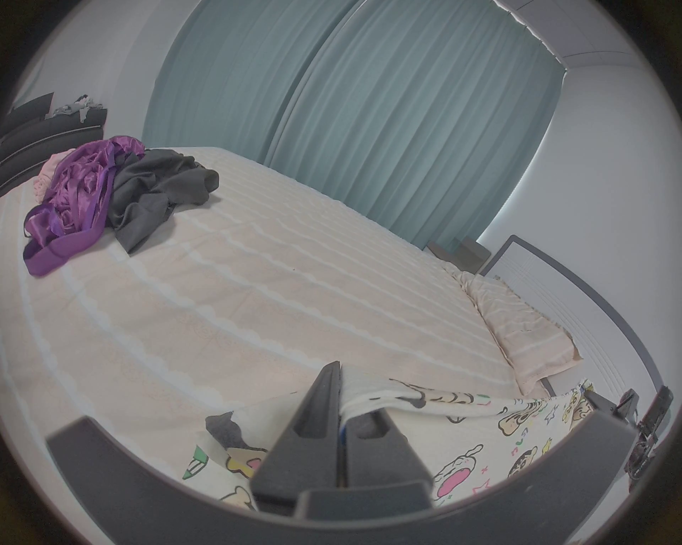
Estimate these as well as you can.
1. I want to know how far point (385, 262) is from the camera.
About 56.5 centimeters from the camera.
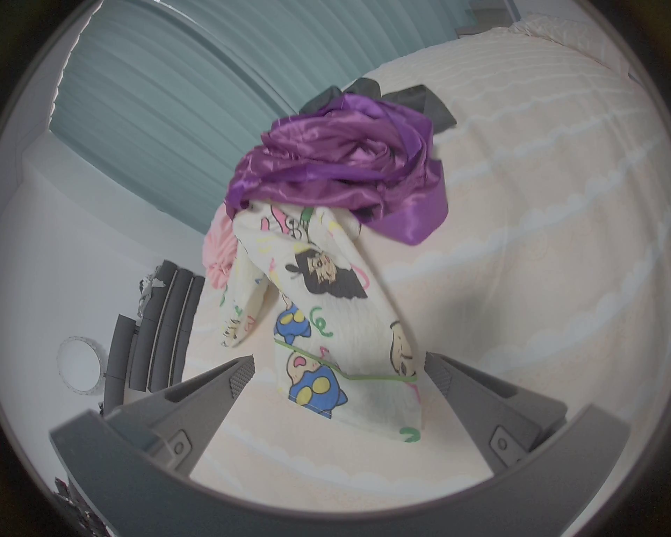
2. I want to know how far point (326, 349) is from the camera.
About 12.8 centimeters from the camera.
